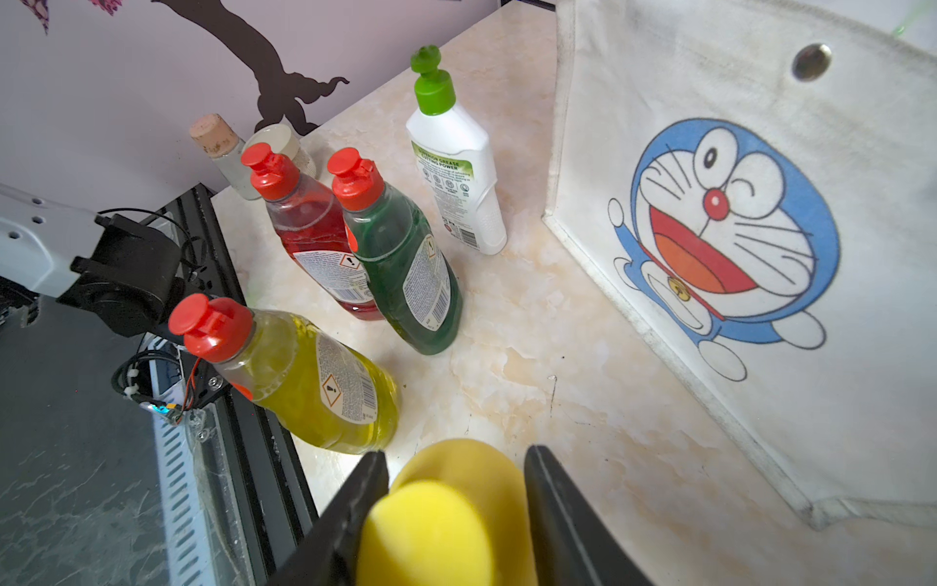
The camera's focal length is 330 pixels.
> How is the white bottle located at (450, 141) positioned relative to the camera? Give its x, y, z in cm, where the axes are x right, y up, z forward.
-0.5, 10.9, 27.2
